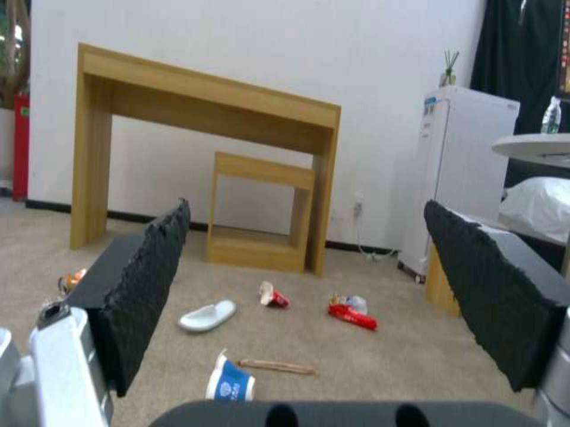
Input: Next, the distance between the white fridge at pixel (458, 172) and pixel (44, 128). (Unit: m) Round it.
Output: 2.7 metres
Input: From where the camera sits, does the white fridge at pixel (458, 172) lie nearer than the blue cup at pixel (230, 385)? Answer yes or no.
Output: No
Input: How far is pixel (407, 230) from where the picture was taken? (Unit: m) Round it.
Output: 2.1 metres
Input: Between pixel (251, 161) and the blue cup at pixel (230, 385), how far is it? (Unit: m) Round it.
Output: 1.0 metres
